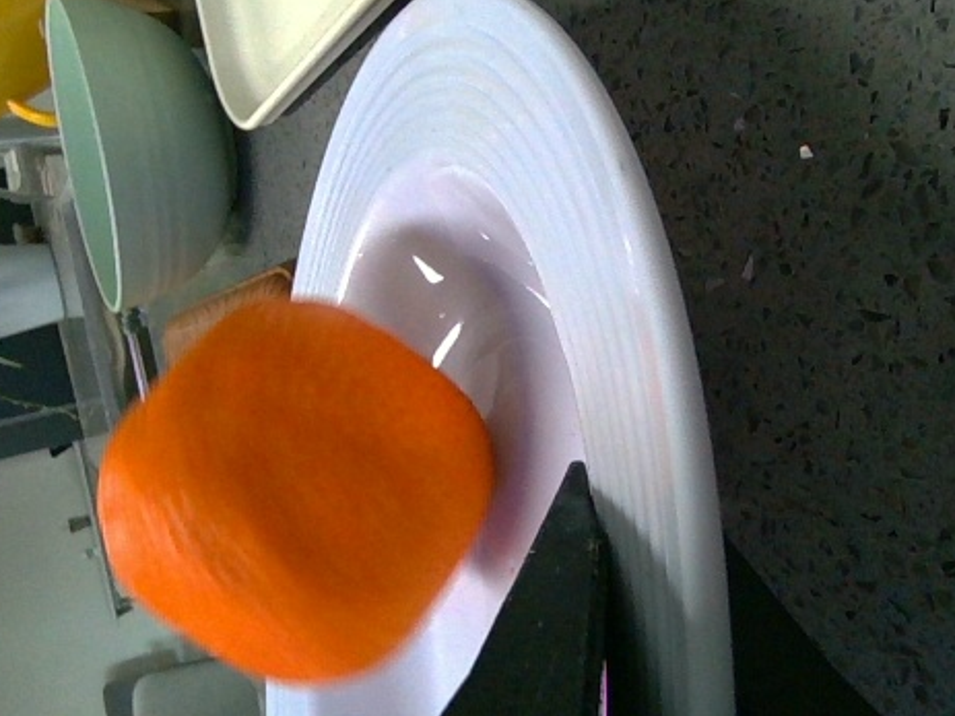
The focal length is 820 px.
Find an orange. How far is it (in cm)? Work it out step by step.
Pixel: (298, 479)
Edges: (191, 636), (395, 340)
Apparent span = √((395 - 191)² + (636 - 340)²) = 359 px
Physical span ≈ 6.0 cm
Depth = focal length × physical span / apparent span = 820 × 6.0 / 359 = 13.7 cm
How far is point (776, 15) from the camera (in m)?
0.114
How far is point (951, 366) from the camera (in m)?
0.099
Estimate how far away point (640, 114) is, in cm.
14.0
